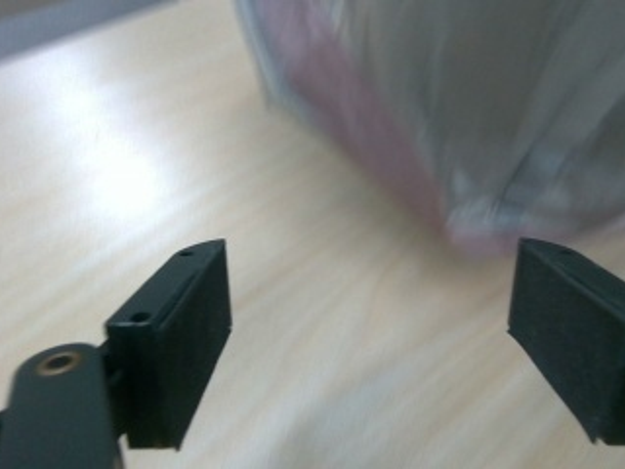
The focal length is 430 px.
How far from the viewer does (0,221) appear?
0.717 feet

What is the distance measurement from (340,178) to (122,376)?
0.158 m

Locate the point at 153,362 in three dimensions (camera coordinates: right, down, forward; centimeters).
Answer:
(-2.5, 2.0, 6.9)

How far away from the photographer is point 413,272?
0.175 m

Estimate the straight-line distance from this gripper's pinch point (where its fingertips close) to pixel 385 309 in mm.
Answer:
59

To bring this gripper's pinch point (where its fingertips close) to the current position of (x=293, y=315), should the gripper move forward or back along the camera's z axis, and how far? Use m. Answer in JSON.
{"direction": "forward", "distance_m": 0.056}

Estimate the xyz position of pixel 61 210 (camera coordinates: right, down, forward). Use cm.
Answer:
(-12.5, -1.2, 21.9)

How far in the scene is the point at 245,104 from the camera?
260 mm

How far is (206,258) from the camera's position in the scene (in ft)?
0.294

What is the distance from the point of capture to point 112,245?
0.201 m

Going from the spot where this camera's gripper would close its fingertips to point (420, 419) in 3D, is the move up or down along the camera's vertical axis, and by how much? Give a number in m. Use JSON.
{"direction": "down", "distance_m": 0.054}

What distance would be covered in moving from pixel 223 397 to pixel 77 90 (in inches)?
9.51

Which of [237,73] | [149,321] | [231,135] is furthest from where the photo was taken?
[237,73]

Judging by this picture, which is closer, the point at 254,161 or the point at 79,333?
the point at 79,333

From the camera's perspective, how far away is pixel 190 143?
0.795 ft

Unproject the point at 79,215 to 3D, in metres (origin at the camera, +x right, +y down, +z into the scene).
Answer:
(-0.115, -0.009, 0.216)

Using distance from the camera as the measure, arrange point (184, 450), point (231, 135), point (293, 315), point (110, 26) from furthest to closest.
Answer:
point (110, 26)
point (231, 135)
point (293, 315)
point (184, 450)

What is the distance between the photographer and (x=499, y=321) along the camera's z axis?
157 mm

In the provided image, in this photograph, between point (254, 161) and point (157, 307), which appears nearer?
point (157, 307)

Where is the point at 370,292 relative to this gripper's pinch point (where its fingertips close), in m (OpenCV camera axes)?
(0.007, 0.016, 0.059)

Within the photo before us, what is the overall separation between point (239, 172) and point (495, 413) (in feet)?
0.522

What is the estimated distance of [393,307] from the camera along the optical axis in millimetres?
166

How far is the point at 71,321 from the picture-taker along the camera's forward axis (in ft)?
0.585

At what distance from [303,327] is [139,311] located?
10.0 cm

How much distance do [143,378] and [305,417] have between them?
88mm

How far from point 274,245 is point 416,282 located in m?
0.065
